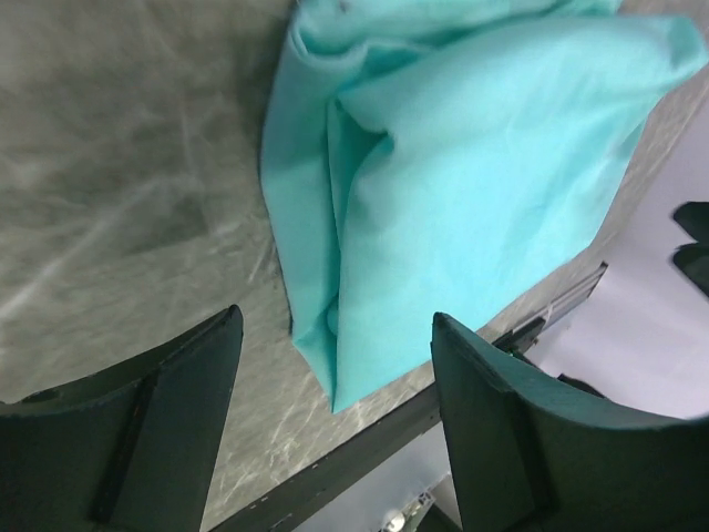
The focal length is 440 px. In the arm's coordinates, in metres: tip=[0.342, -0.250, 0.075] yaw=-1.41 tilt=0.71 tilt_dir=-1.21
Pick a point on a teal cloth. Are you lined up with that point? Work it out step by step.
Teal cloth: at (449, 141)
Going straight down, the gripper lands at: (246, 233)
Error right in the picture: about 0.070 m
Error up in the picture: about 0.036 m
Picture right, in the arm's axes = (cos(yaw), sin(yaw)) = (cos(-1.41), sin(-1.41)) = (0.160, -0.987)
Picture up, in the arm's axes = (-sin(yaw), cos(yaw)) = (0.987, 0.160)
Move = error right * picture right + error up * picture up = 0.070 * (0.160, -0.987) + 0.036 * (0.987, 0.160) = (0.047, -0.063) m
Goal = tip + move = (0.342, -0.250) + (0.047, -0.063) = (0.389, -0.313) m
Distance to move = sqrt(0.047^2 + (-0.063)^2) = 0.079 m
Lined up (within 0.02 m)? 0.079 >= 0.02, so no
